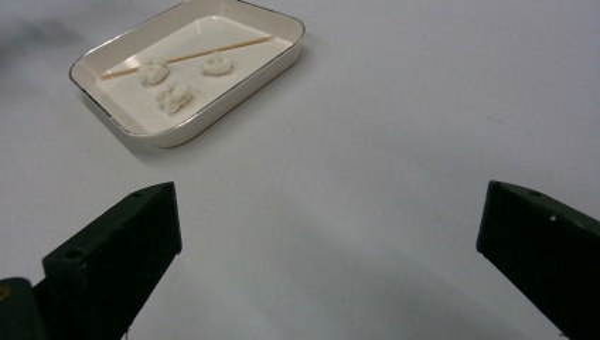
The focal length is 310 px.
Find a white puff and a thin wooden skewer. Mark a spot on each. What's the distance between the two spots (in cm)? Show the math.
White puff: pixel (153, 70), depth ~ 23.3 cm
Thin wooden skewer: pixel (109, 74), depth ~ 25.9 cm
Difference across the image ~ 5.0 cm
Depth difference = 25.9 - 23.3 = 2.6 cm
Distance = sqrt(difference across the image**2 + depth difference**2) = sqrt(5.0**2 + 2.6**2) = 5.6 cm
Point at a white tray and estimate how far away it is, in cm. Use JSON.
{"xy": [203, 24], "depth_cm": 29.3}
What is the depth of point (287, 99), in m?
0.21
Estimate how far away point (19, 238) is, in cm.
16.7
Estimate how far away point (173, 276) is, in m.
0.14
